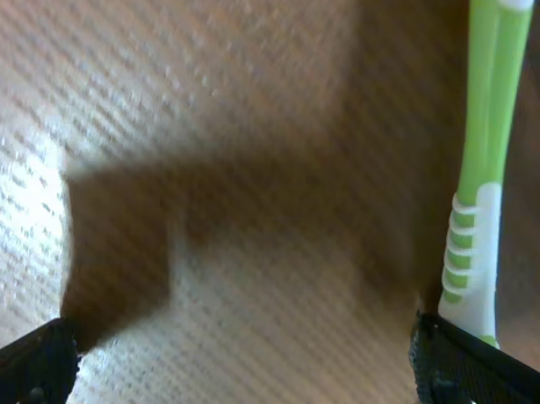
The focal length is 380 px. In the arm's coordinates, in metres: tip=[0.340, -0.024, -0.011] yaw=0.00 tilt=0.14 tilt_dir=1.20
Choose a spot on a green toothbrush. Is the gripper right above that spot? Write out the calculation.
Green toothbrush: pixel (501, 10)
Where the gripper would land: (232, 331)
Gap right in the picture ≈ 0.052 m
Gap up in the picture ≈ 0.075 m
Picture right, in the arm's axes = (cos(yaw), sin(yaw)) = (cos(0.00), sin(0.00)) = (1.000, 0.000)
Picture up, in the arm's axes = (-sin(yaw), cos(yaw)) = (0.000, 1.000)
Move = gap right × picture right + gap up × picture up = 0.052 × (1.000, 0.000) + 0.075 × (0.000, 1.000) = (0.052, 0.075) m
Goal = tip + move = (0.340, -0.024) + (0.052, 0.075) = (0.392, 0.051) m
Length of the move = √(0.052² + 0.075²) = 0.091 m
Lined up (within 0.02 m)? 0.091 ≥ 0.02, so no
